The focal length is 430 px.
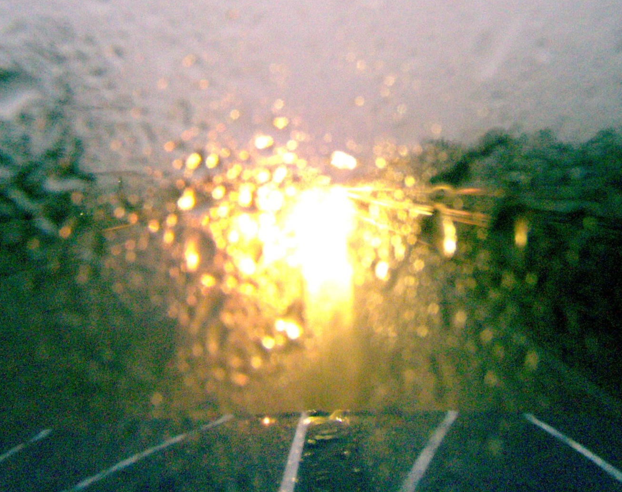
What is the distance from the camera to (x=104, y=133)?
2202 cm

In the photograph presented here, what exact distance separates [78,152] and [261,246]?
51.7ft

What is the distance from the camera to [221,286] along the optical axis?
772cm

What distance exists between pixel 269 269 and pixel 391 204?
12.6 metres

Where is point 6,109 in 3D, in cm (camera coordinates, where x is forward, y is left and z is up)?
(2078, 1515, 681)

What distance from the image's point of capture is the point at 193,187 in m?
59.7

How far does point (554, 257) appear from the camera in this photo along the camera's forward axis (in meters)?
7.49

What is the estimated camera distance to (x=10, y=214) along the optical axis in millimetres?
20725

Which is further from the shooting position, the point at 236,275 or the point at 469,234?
the point at 469,234

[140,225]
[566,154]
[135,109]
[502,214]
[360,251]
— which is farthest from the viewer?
[566,154]

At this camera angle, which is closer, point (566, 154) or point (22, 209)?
point (22, 209)

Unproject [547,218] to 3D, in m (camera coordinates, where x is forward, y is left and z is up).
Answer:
(8.36, -4.53, 0.54)

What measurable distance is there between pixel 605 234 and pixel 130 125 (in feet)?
81.8

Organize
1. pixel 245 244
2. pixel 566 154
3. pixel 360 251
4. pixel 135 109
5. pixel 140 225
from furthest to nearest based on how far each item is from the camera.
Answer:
1. pixel 566 154
2. pixel 135 109
3. pixel 140 225
4. pixel 245 244
5. pixel 360 251

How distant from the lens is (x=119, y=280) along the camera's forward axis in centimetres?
851

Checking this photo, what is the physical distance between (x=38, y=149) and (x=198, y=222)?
8.80 m

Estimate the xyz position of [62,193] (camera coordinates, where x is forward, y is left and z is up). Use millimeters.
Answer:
(23568, 13710, 2919)

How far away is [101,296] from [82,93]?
16446 mm

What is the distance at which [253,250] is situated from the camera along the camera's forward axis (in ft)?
38.8

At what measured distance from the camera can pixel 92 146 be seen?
24.5m

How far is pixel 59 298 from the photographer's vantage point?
725 centimetres

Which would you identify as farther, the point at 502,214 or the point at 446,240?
the point at 446,240

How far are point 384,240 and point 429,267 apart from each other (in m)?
4.41
